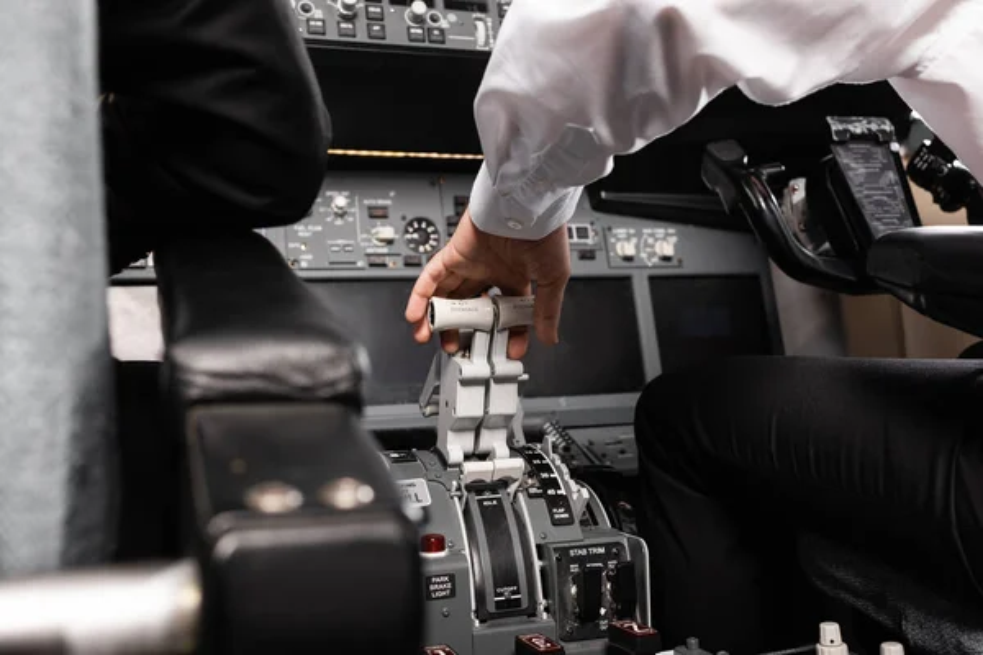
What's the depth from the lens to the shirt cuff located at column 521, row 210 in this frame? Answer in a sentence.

The depth at the shirt cuff located at column 521, row 210 is 117.8 centimeters.

